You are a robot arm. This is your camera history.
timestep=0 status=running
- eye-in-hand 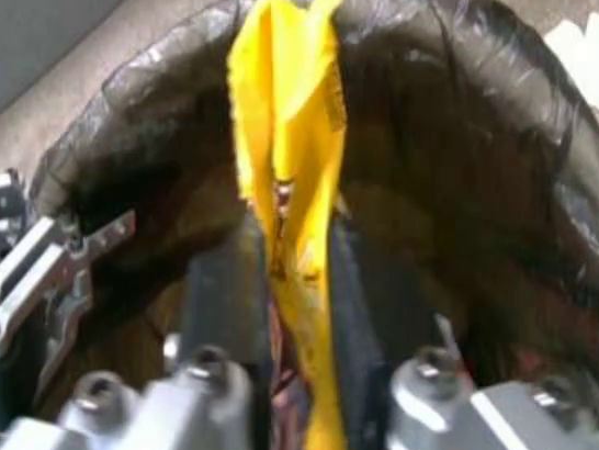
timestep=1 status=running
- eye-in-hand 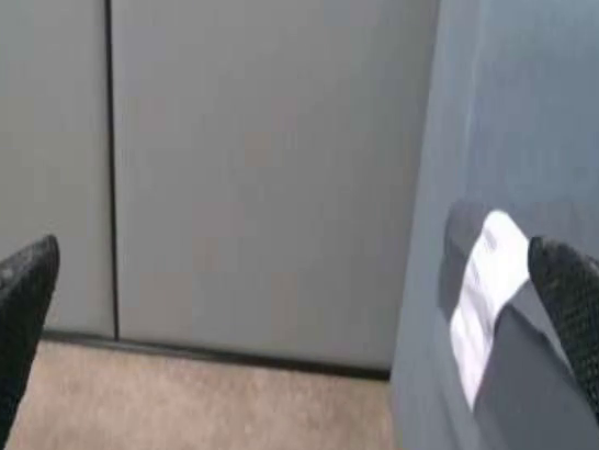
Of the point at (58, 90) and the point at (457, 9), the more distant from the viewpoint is the point at (58, 90).
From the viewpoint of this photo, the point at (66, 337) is 30.1 inches away.
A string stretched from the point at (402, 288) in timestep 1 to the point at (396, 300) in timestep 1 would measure 0.6 inches.
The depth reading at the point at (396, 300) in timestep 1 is 28.4 inches.
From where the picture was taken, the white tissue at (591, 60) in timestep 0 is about 25.4 inches away.
